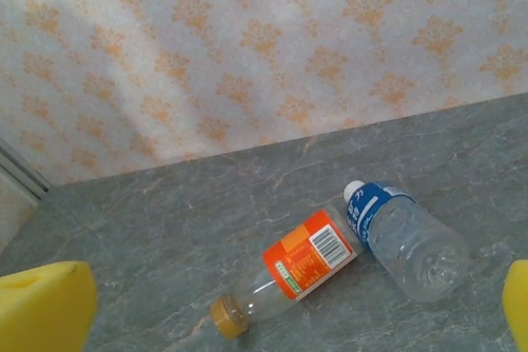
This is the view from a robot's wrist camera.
Q1. If only the left half of the picture were kept, would the bottle @ <425, 255> be cropped out?
A1. Yes

Q2. Scanning the image from right to left, is the orange label @ <315, 250> passed before the bottle @ <425, 255>?
A2. No

